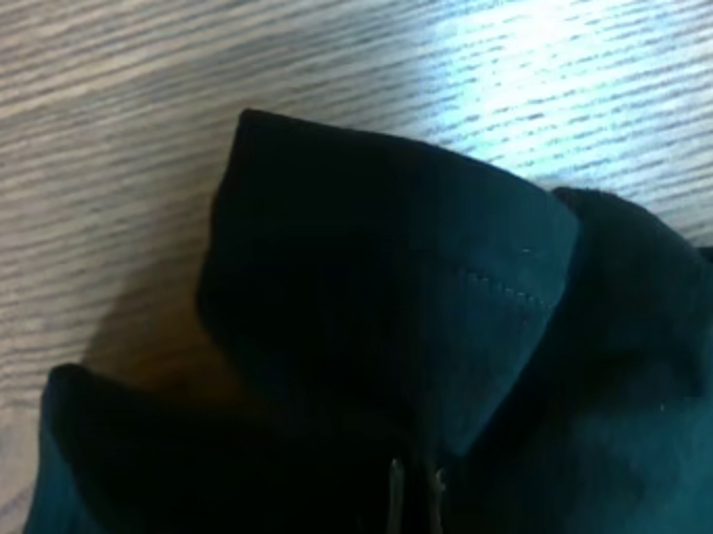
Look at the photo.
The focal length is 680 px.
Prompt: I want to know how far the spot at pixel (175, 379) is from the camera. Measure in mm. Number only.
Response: 216

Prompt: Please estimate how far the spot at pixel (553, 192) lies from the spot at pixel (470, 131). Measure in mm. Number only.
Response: 31

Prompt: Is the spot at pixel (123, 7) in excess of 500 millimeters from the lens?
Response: No

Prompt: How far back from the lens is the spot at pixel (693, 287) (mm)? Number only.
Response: 181

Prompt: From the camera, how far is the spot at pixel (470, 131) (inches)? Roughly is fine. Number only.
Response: 8

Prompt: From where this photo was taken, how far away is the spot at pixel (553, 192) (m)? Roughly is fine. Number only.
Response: 0.20

